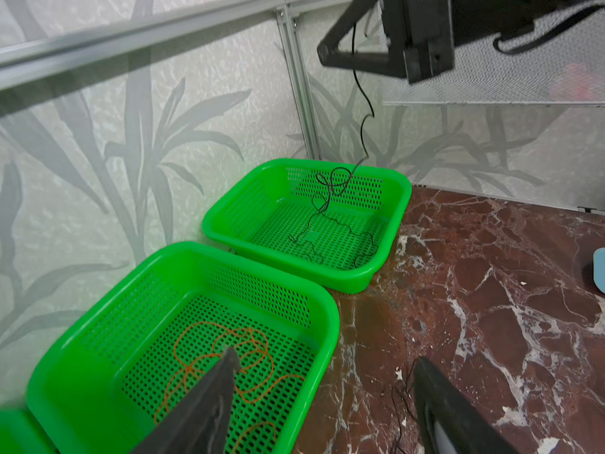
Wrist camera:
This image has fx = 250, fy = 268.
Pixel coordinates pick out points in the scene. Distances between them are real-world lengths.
What distance is there between the spot at (436, 435) and the spot at (556, 349)?
around 378 mm
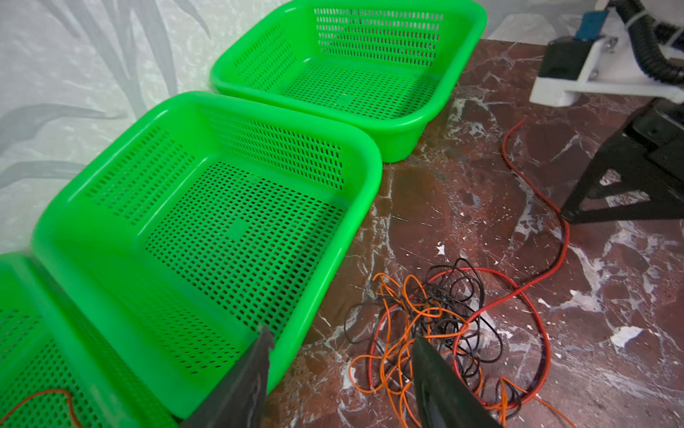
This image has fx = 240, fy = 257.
What distance is there between the spot at (102, 18) and the spot at (537, 216)?
around 563 mm
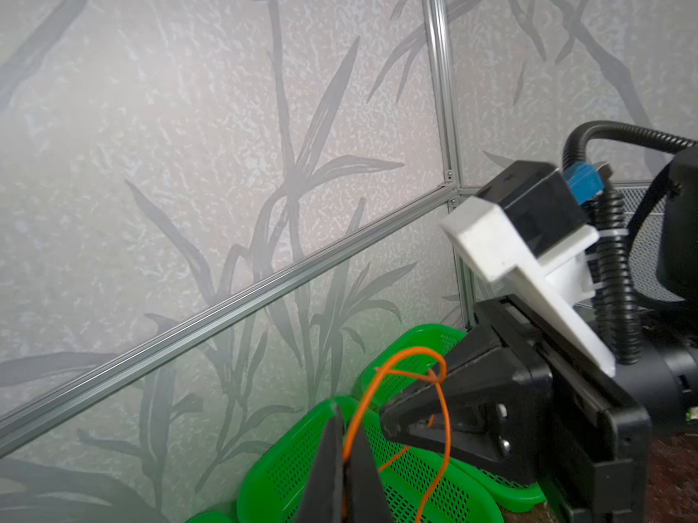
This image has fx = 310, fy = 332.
What distance is there between the spot at (683, 269) and the spot at (178, 82)?
around 527 mm
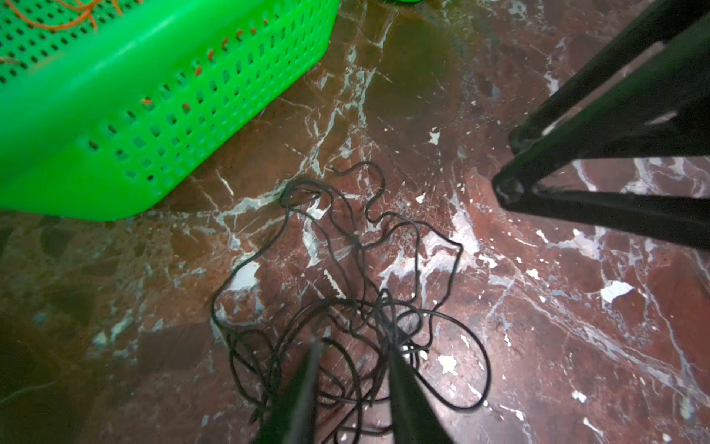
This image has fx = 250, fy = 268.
What distance is there between the spot at (75, 259) and the spot at (455, 93)?
around 269 mm
